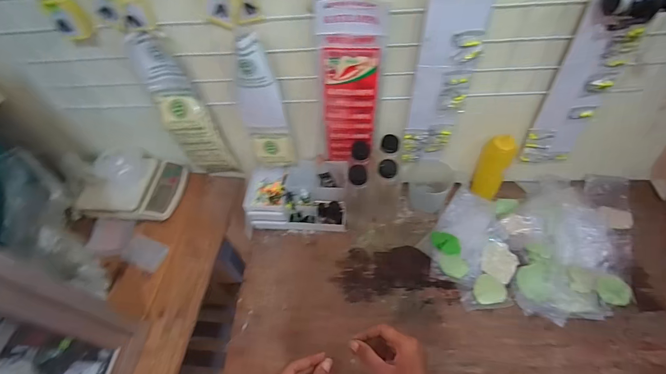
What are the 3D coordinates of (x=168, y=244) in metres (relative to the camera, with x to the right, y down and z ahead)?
(-0.364, 0.127, 0.768)

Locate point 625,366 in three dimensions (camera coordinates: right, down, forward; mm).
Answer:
(540, 332, 641)

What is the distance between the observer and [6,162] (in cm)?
68.8

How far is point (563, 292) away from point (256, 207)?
0.669 meters

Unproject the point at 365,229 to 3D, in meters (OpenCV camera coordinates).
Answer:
(0.078, 0.102, 0.844)

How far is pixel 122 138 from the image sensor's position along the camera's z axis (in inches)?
33.21

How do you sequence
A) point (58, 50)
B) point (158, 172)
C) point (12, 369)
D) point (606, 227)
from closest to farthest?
1. point (12, 369)
2. point (58, 50)
3. point (606, 227)
4. point (158, 172)

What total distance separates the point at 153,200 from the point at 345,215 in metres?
0.447

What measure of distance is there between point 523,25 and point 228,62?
1.698ft

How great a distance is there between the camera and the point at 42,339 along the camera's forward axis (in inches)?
20.81

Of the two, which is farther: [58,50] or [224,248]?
[224,248]

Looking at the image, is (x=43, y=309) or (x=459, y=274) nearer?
(x=43, y=309)

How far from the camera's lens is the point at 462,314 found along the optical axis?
71.1 cm

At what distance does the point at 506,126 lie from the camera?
0.742 metres

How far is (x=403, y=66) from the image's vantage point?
61.7 centimetres

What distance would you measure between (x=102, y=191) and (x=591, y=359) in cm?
108.3

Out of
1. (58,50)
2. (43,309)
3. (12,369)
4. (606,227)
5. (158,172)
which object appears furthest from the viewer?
(158,172)

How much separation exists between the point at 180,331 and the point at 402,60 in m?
0.645

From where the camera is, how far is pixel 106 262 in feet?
2.434

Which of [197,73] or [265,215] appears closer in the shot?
[197,73]

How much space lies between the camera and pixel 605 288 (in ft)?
2.286

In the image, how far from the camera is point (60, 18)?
555 millimetres

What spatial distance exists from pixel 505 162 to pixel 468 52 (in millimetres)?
295
